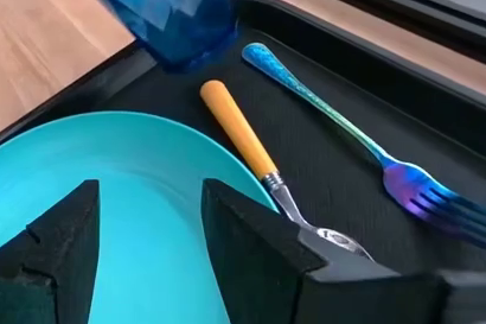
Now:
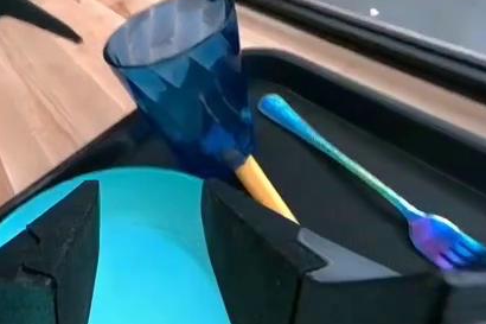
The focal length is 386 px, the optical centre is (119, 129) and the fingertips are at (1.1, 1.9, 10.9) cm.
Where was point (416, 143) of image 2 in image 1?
[398, 91]
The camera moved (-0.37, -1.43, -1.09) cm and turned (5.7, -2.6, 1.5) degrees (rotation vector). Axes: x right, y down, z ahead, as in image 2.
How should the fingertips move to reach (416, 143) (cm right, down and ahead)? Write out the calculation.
Match in image 1: (398, 91)
Lens distortion: small
Corrected for the turn = (398, 91) rotated by (-5.7, 2.6, -1.5) degrees = (423, 121)
Shift in y = 121 − 143 = -22 px
Pixels from centre = 121 − 129 = -8 px
Depth = (focal length × move down − pixels from centre × move ahead) ÷ shift = (386 × (-1.43) − (-8) × (-1.09)) ÷ (-22) = (-551.98 − 8.72) ÷ (-22) = -560.7 ÷ (-22) = 25.5 cm
Right of the camera ≈ 19.9 cm
Down from the camera ≈ 0.9 cm
From the fingertips = (right, down, depth) − fingertips = (19.9, 0.9, 25.5) − (1.1, 1.9, 10.9) = (18.8, -1.0, 14.6) cm
Would the fingertips close on that exact spot? no
